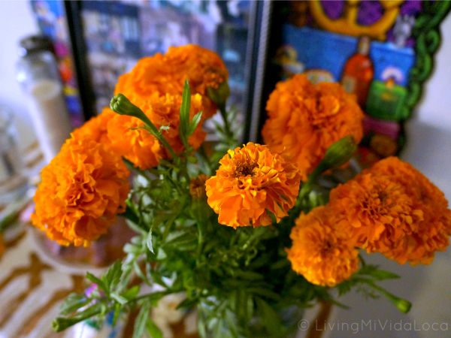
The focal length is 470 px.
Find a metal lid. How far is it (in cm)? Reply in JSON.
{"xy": [34, 44], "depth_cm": 67.6}
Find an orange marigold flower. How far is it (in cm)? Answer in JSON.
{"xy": [174, 75], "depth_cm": 33.3}
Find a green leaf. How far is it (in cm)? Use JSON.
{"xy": [185, 113], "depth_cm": 29.6}
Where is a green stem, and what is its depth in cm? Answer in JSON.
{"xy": [137, 113], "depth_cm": 28.7}
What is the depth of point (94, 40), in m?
0.66
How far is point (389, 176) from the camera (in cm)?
30.5
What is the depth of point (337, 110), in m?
0.33
